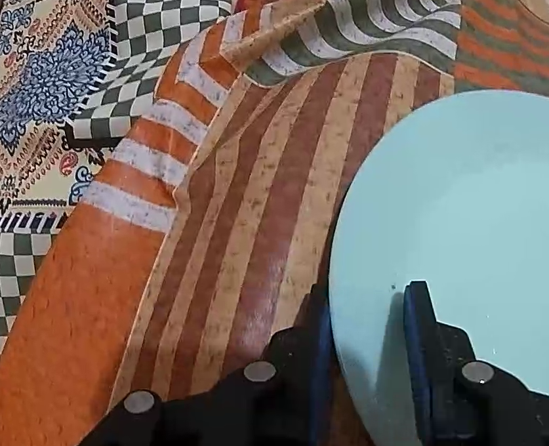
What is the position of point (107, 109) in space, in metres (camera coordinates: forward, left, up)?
(0.237, 0.111, 0.068)

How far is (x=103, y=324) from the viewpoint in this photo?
0.154 metres

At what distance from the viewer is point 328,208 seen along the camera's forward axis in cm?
13.9

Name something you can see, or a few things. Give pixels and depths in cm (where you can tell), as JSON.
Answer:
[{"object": "pale turquoise plate", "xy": [518, 242], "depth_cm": 12.9}, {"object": "checkered patterned quilt", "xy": [13, 44]}]

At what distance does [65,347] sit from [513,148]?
0.205 meters

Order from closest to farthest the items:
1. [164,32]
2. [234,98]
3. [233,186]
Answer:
[233,186], [234,98], [164,32]

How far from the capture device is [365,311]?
11.2cm

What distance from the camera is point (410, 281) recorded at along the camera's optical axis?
12.1cm

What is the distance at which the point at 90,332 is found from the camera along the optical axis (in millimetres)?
153

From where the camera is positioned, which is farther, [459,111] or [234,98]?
[234,98]

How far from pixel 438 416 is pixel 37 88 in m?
0.334

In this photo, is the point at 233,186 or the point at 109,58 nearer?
the point at 233,186

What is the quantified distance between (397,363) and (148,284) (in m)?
0.104

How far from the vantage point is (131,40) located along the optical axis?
0.274 m

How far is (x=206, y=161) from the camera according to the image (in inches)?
6.99

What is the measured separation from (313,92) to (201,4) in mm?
162

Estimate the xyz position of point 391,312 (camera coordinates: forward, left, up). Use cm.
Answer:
(11.3, -3.4, -2.7)

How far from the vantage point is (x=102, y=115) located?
235mm
